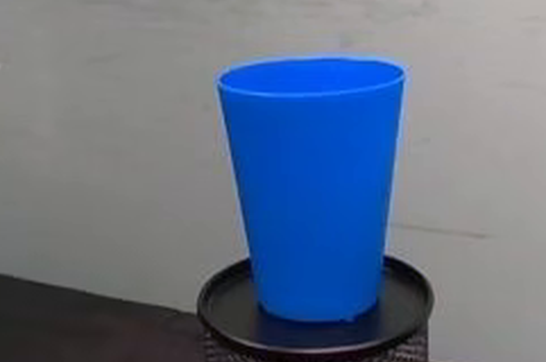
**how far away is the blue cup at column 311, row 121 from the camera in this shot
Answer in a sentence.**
Its depth is about 271 millimeters.

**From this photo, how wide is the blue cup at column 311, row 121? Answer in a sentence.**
That'd be about 50 millimeters.

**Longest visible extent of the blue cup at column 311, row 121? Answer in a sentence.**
I'd put the blue cup at column 311, row 121 at 96 millimeters.

